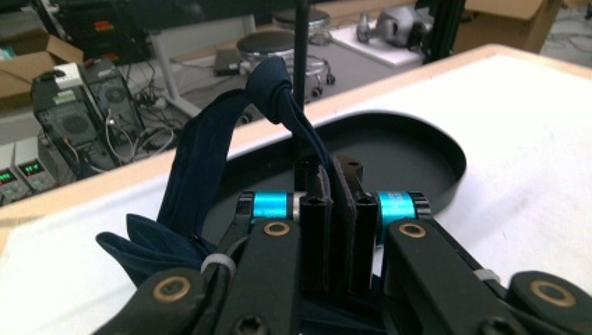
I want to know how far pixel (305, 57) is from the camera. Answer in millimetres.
260
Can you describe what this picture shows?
A black robot gripper holds a knotted strip of dark blue fabric over a white table with a black tray on it, with stools, boxes and electronics in the room behind.
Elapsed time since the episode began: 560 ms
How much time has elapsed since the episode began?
560 ms have elapsed since the episode began.
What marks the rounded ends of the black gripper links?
Brass-coloured rings
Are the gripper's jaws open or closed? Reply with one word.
Closed
